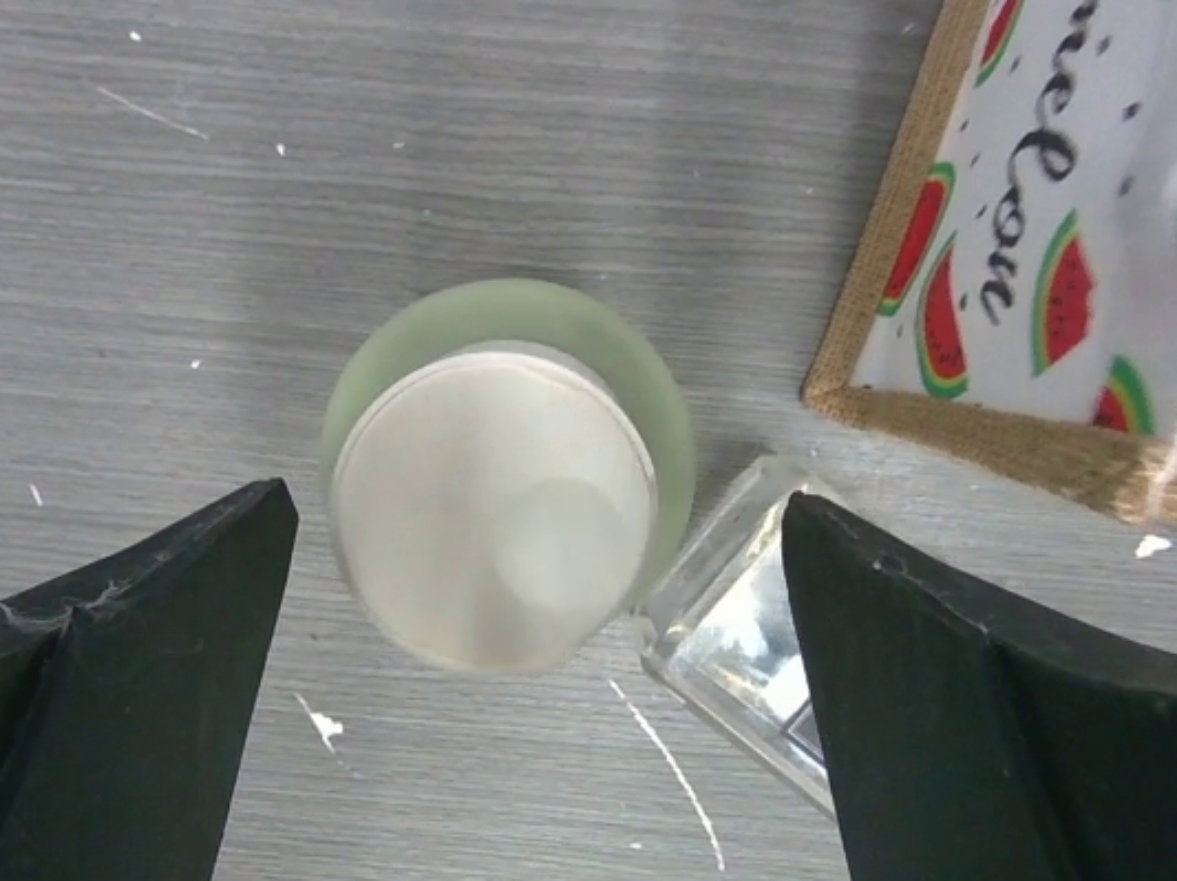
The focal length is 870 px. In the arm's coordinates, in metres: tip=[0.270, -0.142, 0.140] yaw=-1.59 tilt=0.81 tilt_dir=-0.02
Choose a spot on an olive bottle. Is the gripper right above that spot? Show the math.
Olive bottle: at (493, 506)
Where the gripper would land: (534, 508)
Offset right in the picture: about -0.006 m
Offset up in the picture: about 0.006 m
Picture right, in the arm's axes = (cos(yaw), sin(yaw)) = (cos(-1.59), sin(-1.59)) = (-0.019, -1.000)
Picture up, in the arm's axes = (-sin(yaw), cos(yaw)) = (1.000, -0.019)
Move = offset right * picture right + offset up * picture up = -0.006 * (-0.019, -1.000) + 0.006 * (1.000, -0.019) = (0.006, 0.006) m
Goal = tip + move = (0.270, -0.142) + (0.006, 0.006) = (0.276, -0.136) m
Distance to move = sqrt(0.006^2 + 0.006^2) = 0.008 m
Lined up (within 0.02 m)? 0.008 < 0.02, so yes
